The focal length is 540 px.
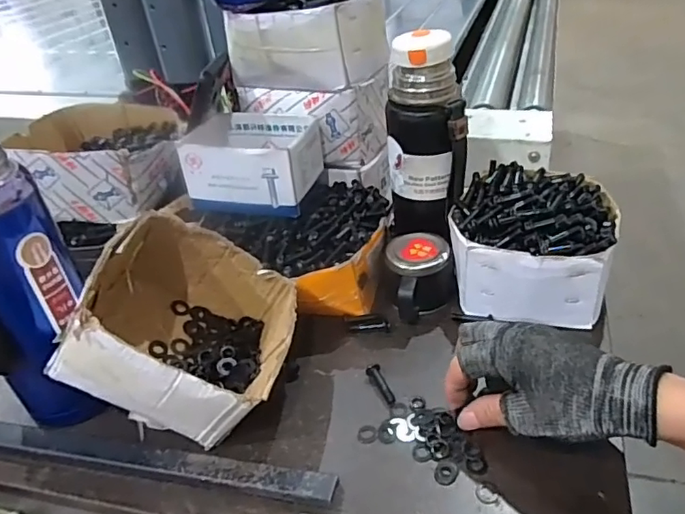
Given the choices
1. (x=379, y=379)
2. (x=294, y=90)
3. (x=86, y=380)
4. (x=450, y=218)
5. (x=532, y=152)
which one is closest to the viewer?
(x=86, y=380)

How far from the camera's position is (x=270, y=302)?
49.6cm

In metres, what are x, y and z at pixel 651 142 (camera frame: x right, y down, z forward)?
(1.300, -0.481, 2.168)

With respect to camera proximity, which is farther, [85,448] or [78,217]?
[78,217]

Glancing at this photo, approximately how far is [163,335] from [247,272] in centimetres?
8.6

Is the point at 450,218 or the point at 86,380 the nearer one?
the point at 86,380

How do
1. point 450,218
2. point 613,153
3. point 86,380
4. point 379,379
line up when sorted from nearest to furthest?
point 86,380 < point 379,379 < point 450,218 < point 613,153

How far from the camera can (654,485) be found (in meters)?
0.95

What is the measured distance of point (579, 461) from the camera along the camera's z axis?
0.37 m

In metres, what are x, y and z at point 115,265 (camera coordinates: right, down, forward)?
(-0.191, 0.007, 0.486)

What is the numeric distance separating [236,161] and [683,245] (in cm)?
167.6

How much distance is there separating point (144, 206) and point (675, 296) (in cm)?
148.0

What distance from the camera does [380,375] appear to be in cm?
45.8

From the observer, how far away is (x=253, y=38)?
53.2cm

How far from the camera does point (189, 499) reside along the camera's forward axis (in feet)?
1.31

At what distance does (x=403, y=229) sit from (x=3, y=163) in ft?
1.15

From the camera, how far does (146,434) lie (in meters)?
0.45

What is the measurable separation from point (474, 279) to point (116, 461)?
31.8 cm

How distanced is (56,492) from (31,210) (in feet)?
0.68

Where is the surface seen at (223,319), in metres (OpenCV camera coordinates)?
(-0.106, 0.057, 0.512)

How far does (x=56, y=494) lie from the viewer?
0.42 m

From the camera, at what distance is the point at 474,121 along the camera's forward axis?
739 millimetres

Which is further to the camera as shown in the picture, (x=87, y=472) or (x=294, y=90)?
(x=294, y=90)
